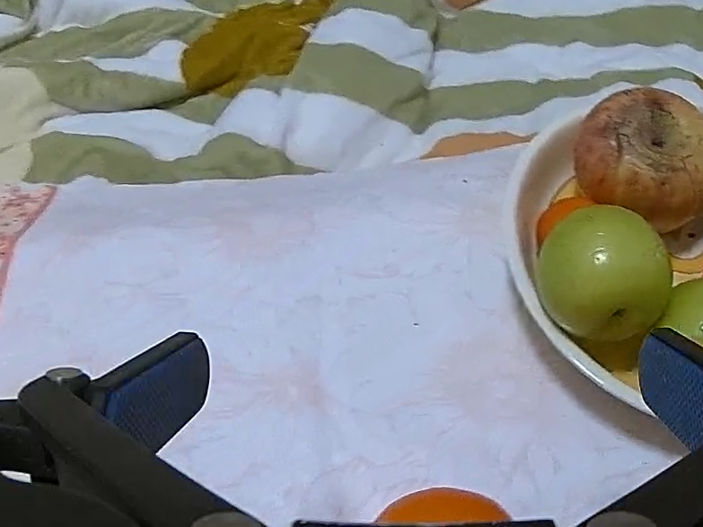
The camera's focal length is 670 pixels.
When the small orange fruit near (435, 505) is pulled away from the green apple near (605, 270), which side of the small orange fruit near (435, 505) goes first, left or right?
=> Left.
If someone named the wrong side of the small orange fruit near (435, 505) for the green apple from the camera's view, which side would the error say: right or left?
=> Left.
